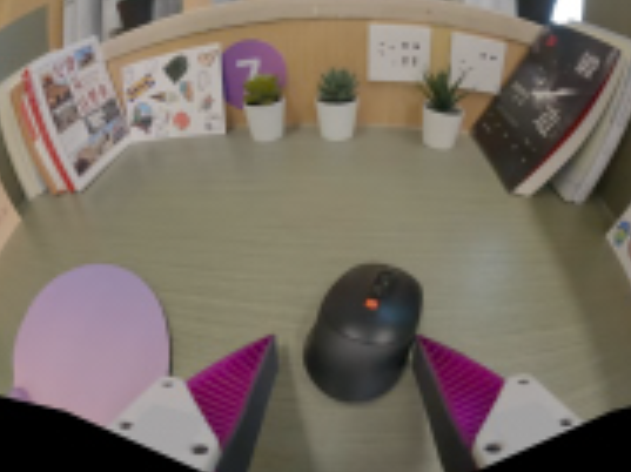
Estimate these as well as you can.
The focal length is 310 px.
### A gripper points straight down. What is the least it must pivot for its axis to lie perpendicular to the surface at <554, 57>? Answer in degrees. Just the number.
63

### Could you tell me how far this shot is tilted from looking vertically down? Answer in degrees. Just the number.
46

